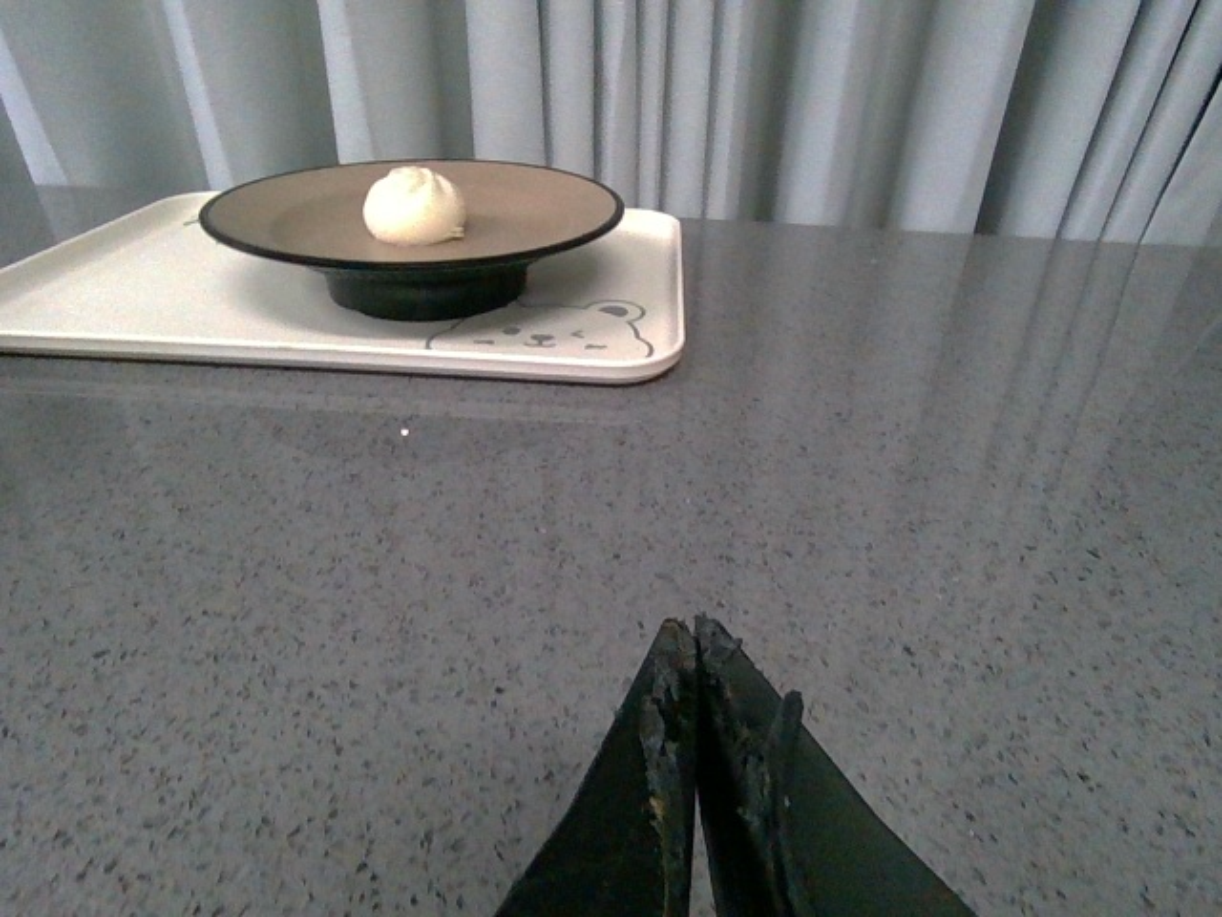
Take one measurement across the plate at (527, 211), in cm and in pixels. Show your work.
Real size ≈ 17.3 cm
Edge pixels: (220, 240), (589, 240)
Size in pixels = 589 - 220 = 369 px
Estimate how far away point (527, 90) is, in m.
0.56
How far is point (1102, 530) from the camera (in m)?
0.26
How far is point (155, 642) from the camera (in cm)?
20.6
